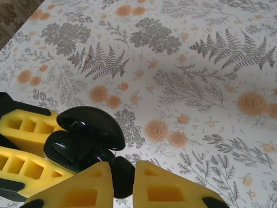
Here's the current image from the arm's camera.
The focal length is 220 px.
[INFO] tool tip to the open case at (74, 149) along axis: 3.8 cm.
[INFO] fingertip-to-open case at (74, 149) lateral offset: Left 2.9 cm.
